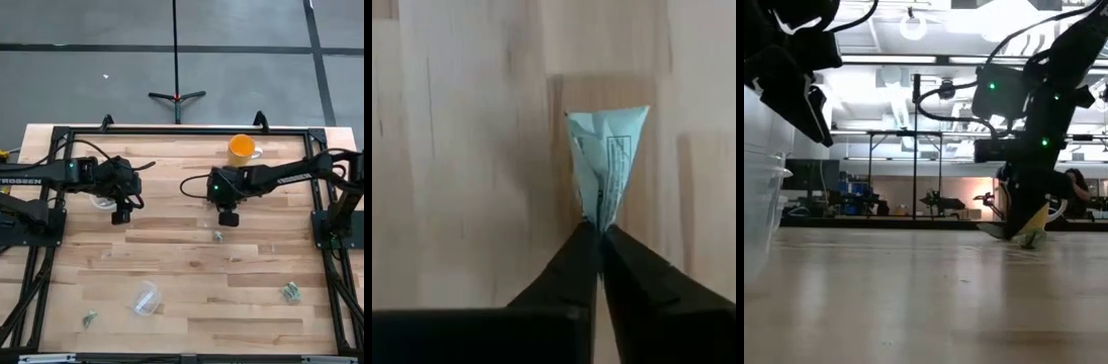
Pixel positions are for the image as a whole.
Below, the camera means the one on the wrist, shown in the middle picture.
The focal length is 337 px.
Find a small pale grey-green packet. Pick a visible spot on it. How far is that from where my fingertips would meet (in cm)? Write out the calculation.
Where the fingertips would meet: at (603, 235), depth: about 10.9 cm
Small pale grey-green packet: at (603, 161), depth: about 9.9 cm
Ahead = object depth - fingertip depth = 9.9 - 10.9 = -1.0 cm
Right of the fingertips: about -0.1 cm
Down from the fingertips: about -2.4 cm
Distance = sqrt(ahead^2 + right^2 + down^2) = sqrt((-1.0)^2 + (-0.1)^2 + (-2.4)^2) = 2.6 cm
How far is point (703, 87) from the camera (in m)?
0.116
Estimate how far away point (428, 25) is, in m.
0.103
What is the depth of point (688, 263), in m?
0.117
